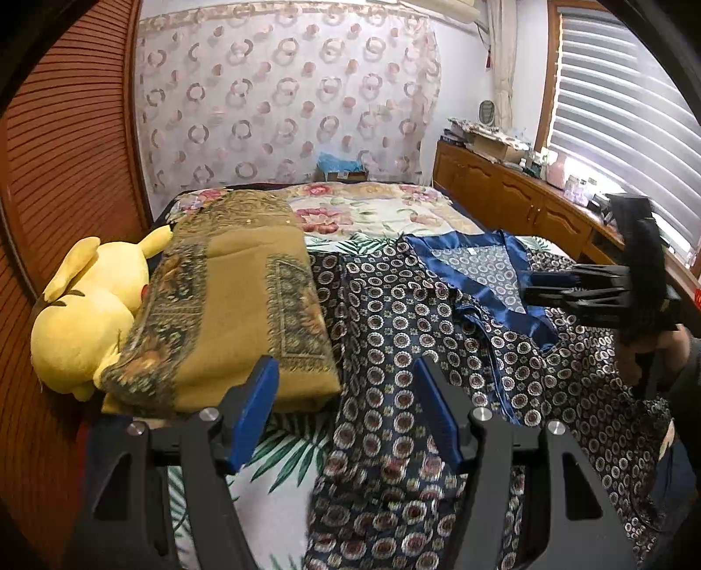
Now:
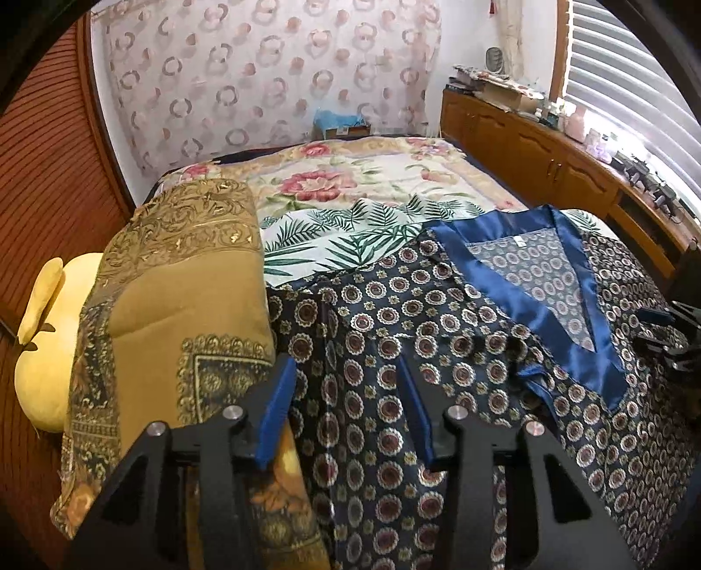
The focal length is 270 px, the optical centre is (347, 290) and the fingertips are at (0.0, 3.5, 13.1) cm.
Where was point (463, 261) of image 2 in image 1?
[426, 257]
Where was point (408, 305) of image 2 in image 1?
[388, 277]
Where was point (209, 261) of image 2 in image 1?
[276, 228]
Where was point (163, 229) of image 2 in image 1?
[233, 213]
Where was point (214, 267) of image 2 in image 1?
[281, 231]
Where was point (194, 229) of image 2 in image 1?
[259, 215]
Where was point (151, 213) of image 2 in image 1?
[220, 204]
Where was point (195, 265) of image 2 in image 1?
[267, 229]
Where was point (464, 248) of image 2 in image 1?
[428, 251]
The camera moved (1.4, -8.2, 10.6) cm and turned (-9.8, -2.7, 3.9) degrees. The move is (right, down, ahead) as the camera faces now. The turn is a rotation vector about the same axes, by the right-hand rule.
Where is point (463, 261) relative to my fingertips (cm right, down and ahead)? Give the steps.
Same point in image 1: (426, 257)
Lens distortion: small
With the camera's turn undone = (426, 257) rotated by (9.8, 2.7, -3.9) degrees = (439, 202)
Parallax in y = 202 - 261 = -59 px
Pixels from centre = 202 - 290 = -88 px
Depth = (focal length * move down - pixels from centre * move ahead) / parallax = (270 * (-8.2) - (-88) * 10.6) / (-59) = (-2214 - (-932.8)) / (-59) = -1281.2 / (-59) = 21.7 cm
Right of the camera: about 10.0 cm
Down from the camera: about -2.5 cm
Offset = (right, down, depth) - fingertips = (10.0, -2.5, 21.7) - (0.0, 3.5, 13.1) = (10.0, -6.0, 8.6) cm
Between the fingers? no
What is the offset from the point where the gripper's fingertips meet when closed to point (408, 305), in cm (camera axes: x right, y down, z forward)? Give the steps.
Same point in image 1: (388, 277)
Lens distortion: small
With the camera's turn undone = (388, 277) rotated by (9.8, 2.7, -3.9) degrees = (400, 226)
Parallax in y = 226 - 305 = -79 px
Pixels from centre = 226 - 290 = -64 px
Depth = (focal length * move down - pixels from centre * move ahead) / parallax = (270 * (-8.2) - (-64) * 10.6) / (-79) = (-2214 - (-678.4)) / (-79) = -1535.6 / (-79) = 19.4 cm
Right of the camera = (x - centre x) * depth / focal length = (408 - 347) * 19.4 / 270 = 4.4 cm
Down from the camera = (y - centre y) * depth / focal length = (305 - 290) * 19.4 / 270 = 1.1 cm
Offset = (right, down, depth) - fingertips = (4.4, 1.1, 19.4) - (0.0, 3.5, 13.1) = (4.4, -2.4, 6.3) cm
Between the fingers? no
